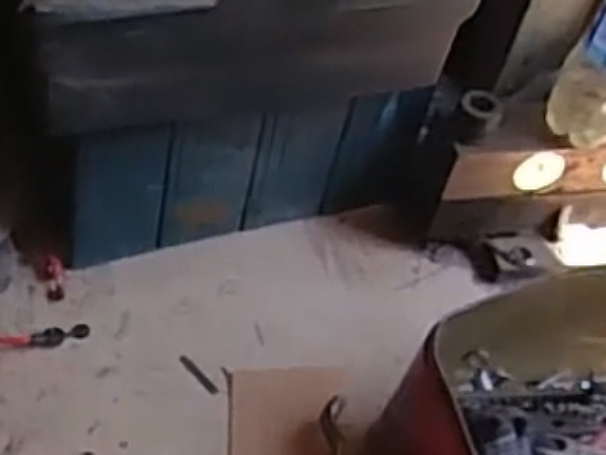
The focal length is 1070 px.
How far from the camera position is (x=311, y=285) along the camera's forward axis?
92.0 centimetres

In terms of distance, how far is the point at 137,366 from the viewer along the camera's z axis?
2.741 feet

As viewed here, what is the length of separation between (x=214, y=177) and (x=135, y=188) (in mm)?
68

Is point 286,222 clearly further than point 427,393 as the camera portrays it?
Yes

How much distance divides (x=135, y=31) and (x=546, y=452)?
0.379 metres

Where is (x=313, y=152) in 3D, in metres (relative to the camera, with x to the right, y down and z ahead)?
(0.008, -0.063, 0.904)

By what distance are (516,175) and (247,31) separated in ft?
0.969

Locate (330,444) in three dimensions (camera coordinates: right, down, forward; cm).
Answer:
(2.0, 15.9, 79.0)

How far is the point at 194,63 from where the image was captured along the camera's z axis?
0.746 m

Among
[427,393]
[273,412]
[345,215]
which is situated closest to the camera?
[427,393]

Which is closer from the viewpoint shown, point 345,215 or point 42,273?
point 42,273

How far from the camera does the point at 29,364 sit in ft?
2.683

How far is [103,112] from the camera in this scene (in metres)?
0.758

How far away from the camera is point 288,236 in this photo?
3.164 feet

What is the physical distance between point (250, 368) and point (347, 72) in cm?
24.2

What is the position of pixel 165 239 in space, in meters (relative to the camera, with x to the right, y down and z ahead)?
(-0.118, 0.011, 0.913)

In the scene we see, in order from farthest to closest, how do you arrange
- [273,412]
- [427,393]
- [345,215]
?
[345,215] > [273,412] > [427,393]

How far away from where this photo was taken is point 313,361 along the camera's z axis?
0.854m

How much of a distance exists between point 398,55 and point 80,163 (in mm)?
255

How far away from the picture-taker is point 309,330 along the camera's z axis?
876 millimetres

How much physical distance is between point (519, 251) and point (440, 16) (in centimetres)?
26.7

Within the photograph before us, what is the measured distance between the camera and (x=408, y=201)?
0.971 metres
